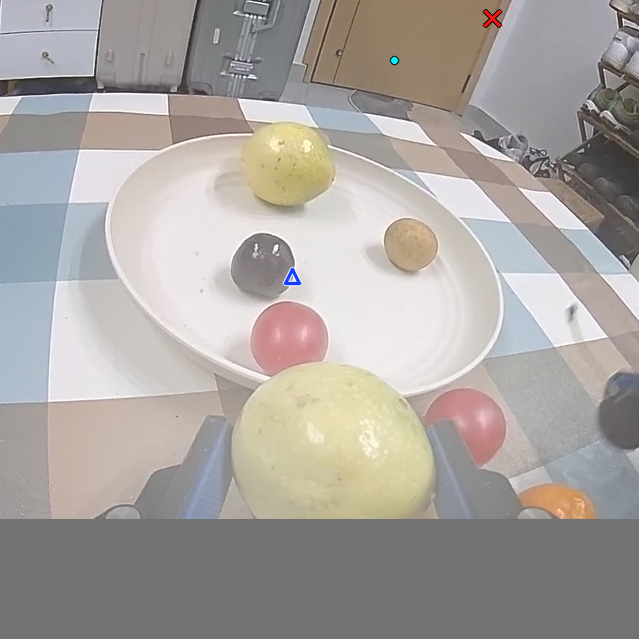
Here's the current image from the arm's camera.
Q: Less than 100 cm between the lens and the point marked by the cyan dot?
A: no
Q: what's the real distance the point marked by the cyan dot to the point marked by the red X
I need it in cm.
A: roughly 58 cm
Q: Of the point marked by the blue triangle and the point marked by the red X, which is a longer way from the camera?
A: the point marked by the red X
